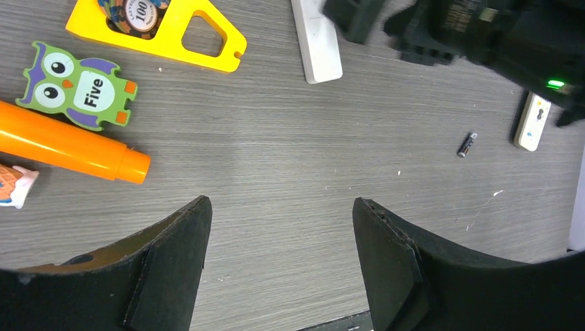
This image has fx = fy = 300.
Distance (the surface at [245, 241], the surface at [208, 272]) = 0.047 meters.
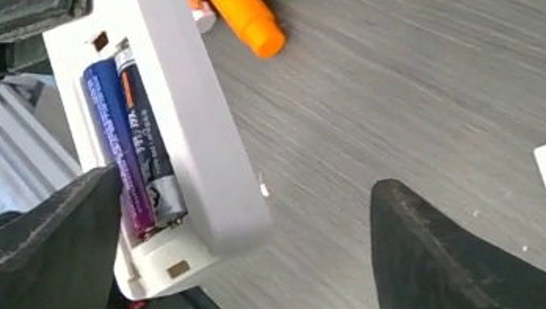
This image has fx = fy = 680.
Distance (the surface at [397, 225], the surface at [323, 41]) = 0.388 meters.
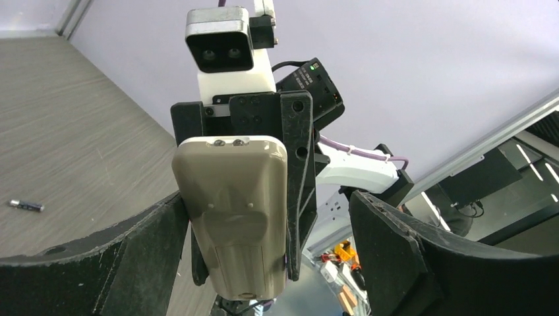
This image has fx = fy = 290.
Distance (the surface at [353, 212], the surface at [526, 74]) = 0.853 meters.
